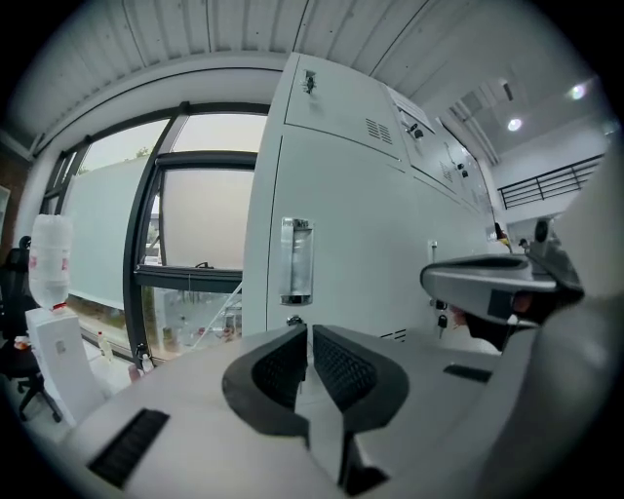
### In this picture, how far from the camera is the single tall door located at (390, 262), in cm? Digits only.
22.8

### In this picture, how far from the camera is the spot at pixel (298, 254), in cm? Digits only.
18.4

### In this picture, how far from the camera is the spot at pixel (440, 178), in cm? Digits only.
32.3

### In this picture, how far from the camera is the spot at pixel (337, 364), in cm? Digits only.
7.6

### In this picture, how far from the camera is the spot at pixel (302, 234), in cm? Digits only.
18.8

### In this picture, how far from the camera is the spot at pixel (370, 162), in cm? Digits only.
24.0

